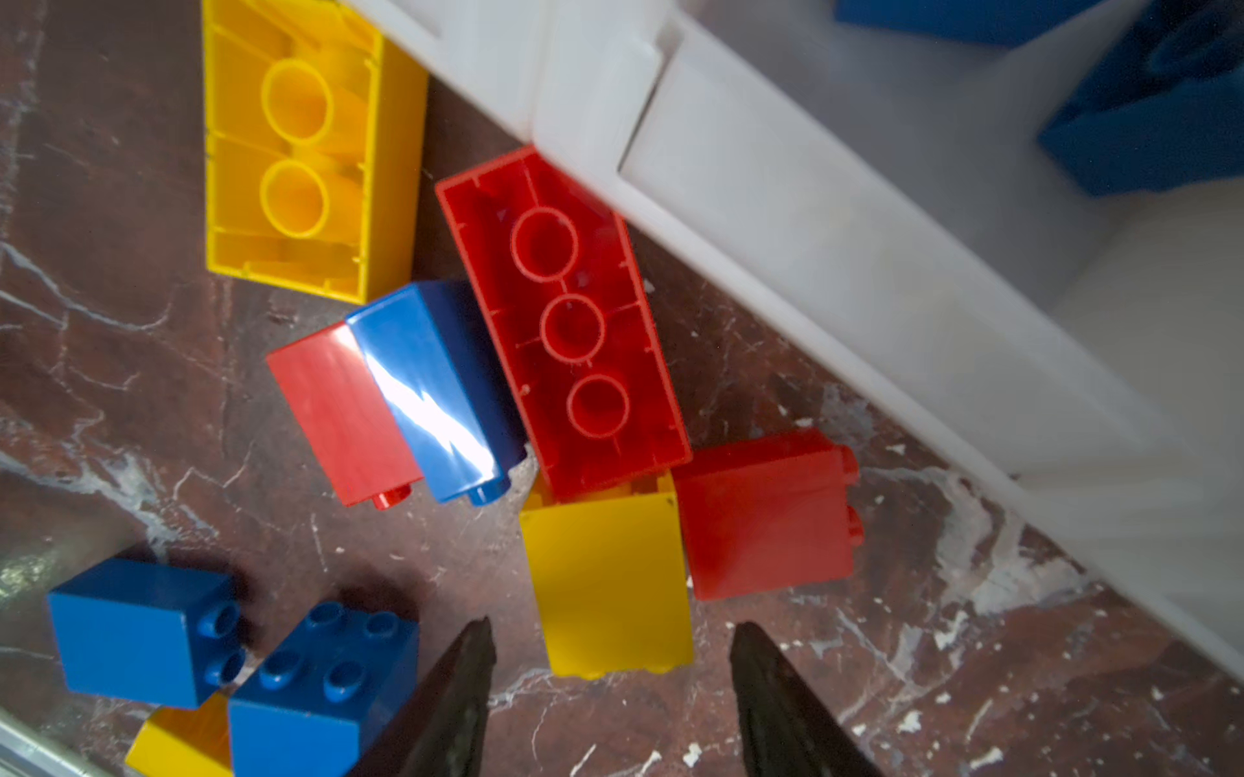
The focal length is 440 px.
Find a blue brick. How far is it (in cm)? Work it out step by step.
Pixel: (421, 333)
Opposite edges: (401, 289), (500, 496)
Apparent span = √((500 − 401)² + (496 − 289)²) = 229 px
True span ≈ 4.2 cm
Distance = focal length × true span / apparent span = 440 × 4.2 / 229 = 8.1 cm
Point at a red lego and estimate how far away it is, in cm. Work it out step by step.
Pixel: (541, 241)
Opposite edges: (496, 346), (643, 291)
Apparent span = √((643 − 496)² + (346 − 291)²) = 157 px
True span ≈ 3.1 cm
Distance = focal length × true span / apparent span = 440 × 3.1 / 157 = 8.7 cm
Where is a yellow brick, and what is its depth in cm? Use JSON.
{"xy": [606, 540], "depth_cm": 8.9}
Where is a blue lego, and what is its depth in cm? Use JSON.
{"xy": [144, 621], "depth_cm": 11.9}
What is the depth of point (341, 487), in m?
0.106
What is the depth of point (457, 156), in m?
0.102
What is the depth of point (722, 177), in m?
0.064
